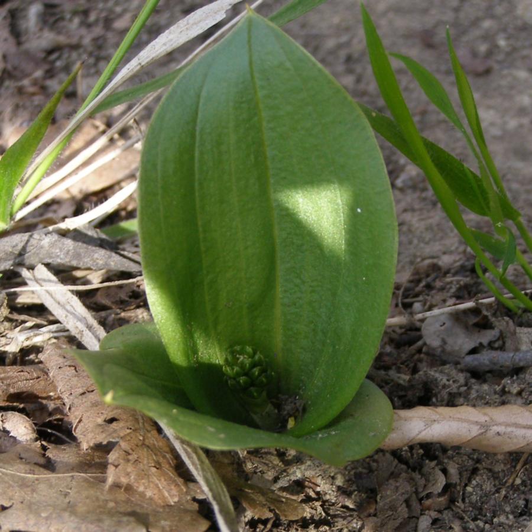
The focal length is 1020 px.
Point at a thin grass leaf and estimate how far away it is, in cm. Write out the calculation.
Position in the image: (473, 117)
Opposite edges: (446, 32), (496, 214)
Apparent size = sqrt((496 - 446)**2 + (214 - 32)**2) = 189 px
Actual size ~ 4.1 cm
Depth = focal length * actual size / apparent size = 1020 * 4.1 / 189 = 22.1 cm
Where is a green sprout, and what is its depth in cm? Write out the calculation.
Position in the image: (260, 259)
Opposite edges: (256, 444), (260, 18)
Apparent size = sqrt((260 - 256)**2 + (444 - 18)**2) = 426 px
Actual size ~ 8.5 cm
Depth = focal length * actual size / apparent size = 1020 * 8.5 / 426 = 20.4 cm
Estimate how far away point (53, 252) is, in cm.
26.1
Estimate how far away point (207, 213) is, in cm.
20.4
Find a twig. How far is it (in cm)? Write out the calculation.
Position in the image: (74, 286)
Opposite edges: (2, 291), (143, 279)
Apparent size = sqrt((143 - 2)**2 + (291 - 279)**2) = 142 px
Actual size ~ 3.5 cm
Depth = focal length * actual size / apparent size = 1020 * 3.5 / 142 = 25.1 cm
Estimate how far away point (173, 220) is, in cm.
19.9
